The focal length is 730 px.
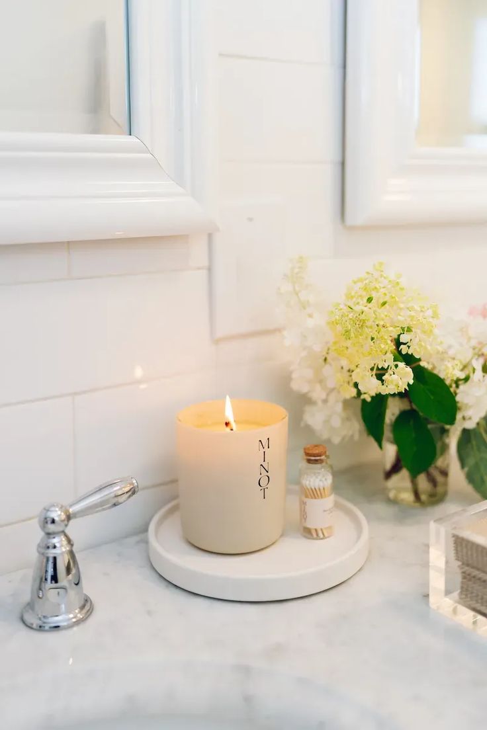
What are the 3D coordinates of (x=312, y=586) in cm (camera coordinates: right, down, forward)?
(6, 18, 60)

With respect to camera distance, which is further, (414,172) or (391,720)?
(414,172)

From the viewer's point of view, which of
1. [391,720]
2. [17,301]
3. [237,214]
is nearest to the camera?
[391,720]

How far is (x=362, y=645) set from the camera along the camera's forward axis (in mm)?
537

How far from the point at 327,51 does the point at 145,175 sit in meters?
0.29

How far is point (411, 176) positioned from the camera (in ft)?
2.82

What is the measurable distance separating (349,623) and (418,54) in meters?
0.64

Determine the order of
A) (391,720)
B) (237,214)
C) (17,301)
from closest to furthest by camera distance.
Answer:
(391,720) < (17,301) < (237,214)

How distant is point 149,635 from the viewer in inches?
21.7

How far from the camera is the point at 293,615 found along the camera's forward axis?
58 cm

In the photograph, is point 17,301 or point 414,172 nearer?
point 17,301

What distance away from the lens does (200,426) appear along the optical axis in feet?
2.31

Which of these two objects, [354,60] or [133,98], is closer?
[133,98]

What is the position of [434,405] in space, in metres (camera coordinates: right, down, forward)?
(0.19, 0.04, 0.71)

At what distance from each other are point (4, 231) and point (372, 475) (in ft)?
1.70

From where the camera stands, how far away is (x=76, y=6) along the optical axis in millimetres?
619

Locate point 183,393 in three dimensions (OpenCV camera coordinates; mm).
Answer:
(-61, 29, 747)

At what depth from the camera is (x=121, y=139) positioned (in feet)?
2.09

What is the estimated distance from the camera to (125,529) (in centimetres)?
73

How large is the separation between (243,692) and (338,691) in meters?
0.07

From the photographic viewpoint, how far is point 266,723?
50cm

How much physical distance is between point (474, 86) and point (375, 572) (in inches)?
25.3

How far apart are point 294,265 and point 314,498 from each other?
0.84 ft
